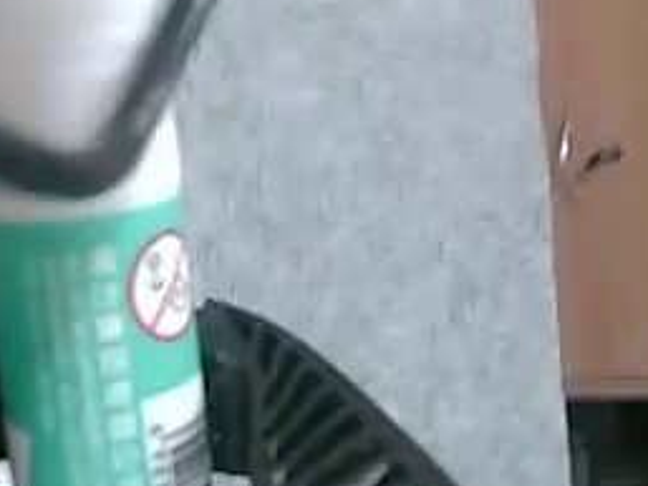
Using depth, how far is the green-and-white glue stick at (109,457) from the surface at (250,401)? Report lengths in cm. Digits only.
1.5
Does the gap between the lens and the surface at (39,351) exceed 30cm?
No
Estimate the camera's range to the green-and-white glue stick at (109,457). Report lengths in cm. Digits only.
11.5
